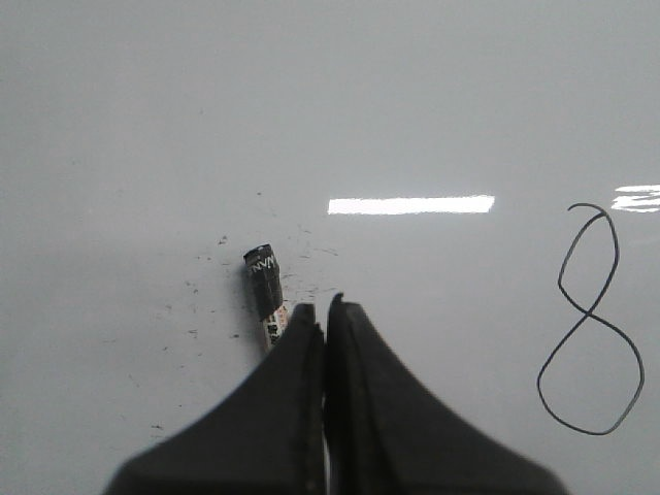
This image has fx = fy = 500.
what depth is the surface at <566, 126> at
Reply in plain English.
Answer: The surface at <566, 126> sits 37.4 centimetres from the camera.
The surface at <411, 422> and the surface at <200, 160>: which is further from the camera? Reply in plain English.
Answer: Between the surface at <411, 422> and the surface at <200, 160>, the object deeper in the scene is the surface at <200, 160>.
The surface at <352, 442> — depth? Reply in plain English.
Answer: As far as I can tell, the surface at <352, 442> is 7.8 centimetres from the camera.
